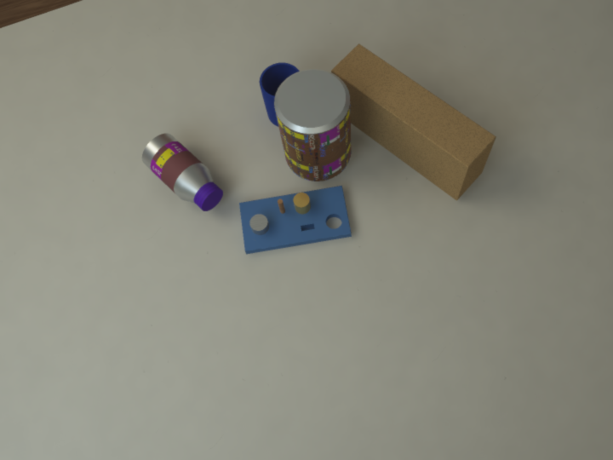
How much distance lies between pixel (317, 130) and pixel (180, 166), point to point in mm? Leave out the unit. 162
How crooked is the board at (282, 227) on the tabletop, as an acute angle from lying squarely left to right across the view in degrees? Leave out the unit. 9
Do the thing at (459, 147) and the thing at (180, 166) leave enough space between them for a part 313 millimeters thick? No.
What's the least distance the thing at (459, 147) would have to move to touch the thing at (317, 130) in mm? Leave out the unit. 16
